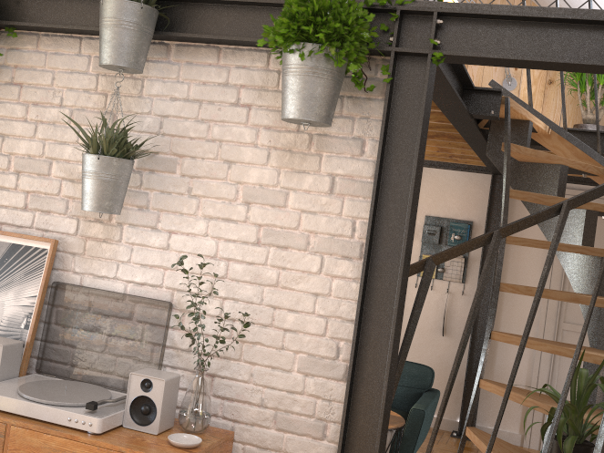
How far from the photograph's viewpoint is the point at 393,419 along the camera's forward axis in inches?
194

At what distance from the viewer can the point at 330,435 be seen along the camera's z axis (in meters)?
2.83

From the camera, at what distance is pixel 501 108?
4137 mm

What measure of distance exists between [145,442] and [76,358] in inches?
24.1

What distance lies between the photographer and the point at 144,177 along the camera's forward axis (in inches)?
121

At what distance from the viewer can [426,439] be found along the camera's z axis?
6958 mm

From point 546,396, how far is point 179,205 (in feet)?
6.03

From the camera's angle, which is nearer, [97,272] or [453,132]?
[97,272]

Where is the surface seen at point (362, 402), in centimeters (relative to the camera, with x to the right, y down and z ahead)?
(20, 60, 276)

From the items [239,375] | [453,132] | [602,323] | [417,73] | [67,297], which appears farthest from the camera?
[453,132]

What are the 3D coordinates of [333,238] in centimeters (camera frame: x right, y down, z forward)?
(11, 4, 285)

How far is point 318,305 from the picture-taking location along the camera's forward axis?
286 cm

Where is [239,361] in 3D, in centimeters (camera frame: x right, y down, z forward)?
(-23, 49, 294)

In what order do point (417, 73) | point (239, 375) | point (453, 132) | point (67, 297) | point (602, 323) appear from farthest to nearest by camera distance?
point (453, 132) → point (602, 323) → point (67, 297) → point (239, 375) → point (417, 73)

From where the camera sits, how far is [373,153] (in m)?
2.81

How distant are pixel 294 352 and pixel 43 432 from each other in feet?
2.87

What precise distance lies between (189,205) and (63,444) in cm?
94

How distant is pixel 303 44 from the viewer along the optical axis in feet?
8.51

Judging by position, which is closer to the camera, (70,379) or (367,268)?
(367,268)

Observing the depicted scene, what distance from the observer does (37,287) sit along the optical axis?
10.2 ft

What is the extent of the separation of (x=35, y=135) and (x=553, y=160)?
8.46 feet

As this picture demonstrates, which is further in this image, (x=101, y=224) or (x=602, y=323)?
(x=602, y=323)

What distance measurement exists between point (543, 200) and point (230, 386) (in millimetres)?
1925
